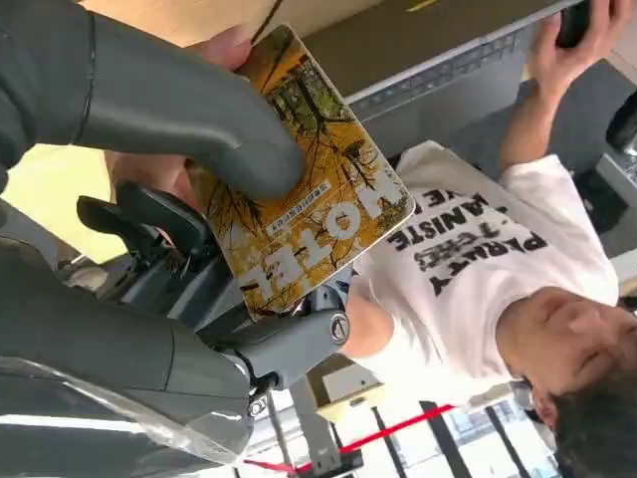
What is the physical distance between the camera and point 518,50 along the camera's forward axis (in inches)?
22.34

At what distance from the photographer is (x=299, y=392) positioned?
3.29 meters

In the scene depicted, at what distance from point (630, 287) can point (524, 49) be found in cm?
226.6

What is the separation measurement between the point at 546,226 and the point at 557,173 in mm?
96

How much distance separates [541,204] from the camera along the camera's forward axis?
2.445ft

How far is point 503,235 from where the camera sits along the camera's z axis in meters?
0.72

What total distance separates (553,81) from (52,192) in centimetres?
66.9

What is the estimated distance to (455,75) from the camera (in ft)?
1.86

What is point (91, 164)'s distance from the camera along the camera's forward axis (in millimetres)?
491

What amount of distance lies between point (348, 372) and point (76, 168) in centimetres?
218.8

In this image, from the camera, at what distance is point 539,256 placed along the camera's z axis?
0.70 meters

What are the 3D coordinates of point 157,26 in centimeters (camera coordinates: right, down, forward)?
(-15.0, -19.9, 39.4)

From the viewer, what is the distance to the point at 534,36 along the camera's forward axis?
57.0 centimetres

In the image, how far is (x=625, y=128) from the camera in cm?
112.2

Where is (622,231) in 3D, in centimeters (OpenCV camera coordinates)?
(177.5, -4.3, 258.1)

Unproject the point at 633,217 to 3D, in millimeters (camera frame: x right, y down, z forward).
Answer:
(1808, -123, 2539)

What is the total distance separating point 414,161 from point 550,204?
0.817 ft

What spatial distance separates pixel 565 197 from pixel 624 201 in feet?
7.54
